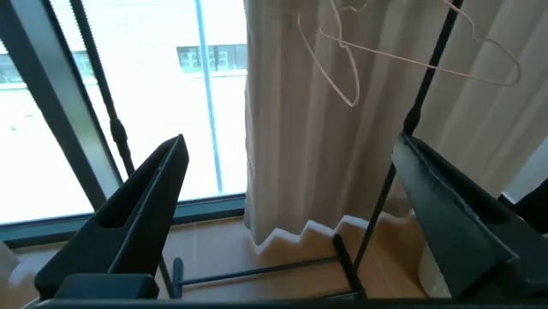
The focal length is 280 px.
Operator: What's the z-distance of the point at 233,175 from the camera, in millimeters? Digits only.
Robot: 1442
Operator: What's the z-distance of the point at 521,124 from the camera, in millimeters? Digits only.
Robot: 1232
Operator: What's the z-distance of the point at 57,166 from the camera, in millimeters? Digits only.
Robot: 1181
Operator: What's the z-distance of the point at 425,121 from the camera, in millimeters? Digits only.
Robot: 1120
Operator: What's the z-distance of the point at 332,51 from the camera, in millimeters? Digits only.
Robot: 867
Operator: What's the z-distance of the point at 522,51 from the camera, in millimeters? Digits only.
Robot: 969
